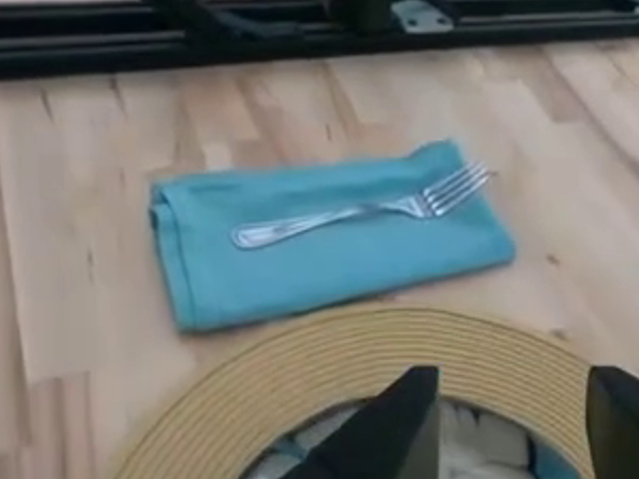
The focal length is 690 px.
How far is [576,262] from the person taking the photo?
49.7 cm

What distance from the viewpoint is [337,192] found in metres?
0.507

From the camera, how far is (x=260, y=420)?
391 millimetres

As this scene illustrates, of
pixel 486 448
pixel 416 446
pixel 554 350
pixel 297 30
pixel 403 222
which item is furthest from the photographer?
pixel 297 30

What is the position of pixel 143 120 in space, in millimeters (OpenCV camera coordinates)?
(-129, -89, 558)

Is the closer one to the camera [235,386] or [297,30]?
[235,386]

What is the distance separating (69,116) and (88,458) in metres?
0.279

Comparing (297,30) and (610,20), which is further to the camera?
(610,20)

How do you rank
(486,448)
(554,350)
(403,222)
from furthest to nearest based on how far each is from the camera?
(403,222)
(554,350)
(486,448)

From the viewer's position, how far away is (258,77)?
613mm

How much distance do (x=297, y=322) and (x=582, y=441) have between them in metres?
0.191

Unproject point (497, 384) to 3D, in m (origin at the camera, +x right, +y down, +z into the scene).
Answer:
(0.112, 0.091, 0.418)

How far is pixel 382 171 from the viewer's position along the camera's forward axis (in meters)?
0.524

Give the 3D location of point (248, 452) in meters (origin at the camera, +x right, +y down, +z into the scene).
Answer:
(-0.037, 0.115, 0.378)

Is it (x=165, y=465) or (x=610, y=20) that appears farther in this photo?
(x=610, y=20)

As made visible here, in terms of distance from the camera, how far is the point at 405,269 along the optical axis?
0.468 meters

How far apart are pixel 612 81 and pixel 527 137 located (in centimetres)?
15.8

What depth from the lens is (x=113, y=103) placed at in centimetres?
57.1

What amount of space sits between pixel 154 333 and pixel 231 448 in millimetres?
90

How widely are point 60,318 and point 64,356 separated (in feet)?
0.088

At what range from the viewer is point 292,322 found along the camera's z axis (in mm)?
439

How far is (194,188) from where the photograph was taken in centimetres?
48.2

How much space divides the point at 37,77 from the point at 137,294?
22.9cm
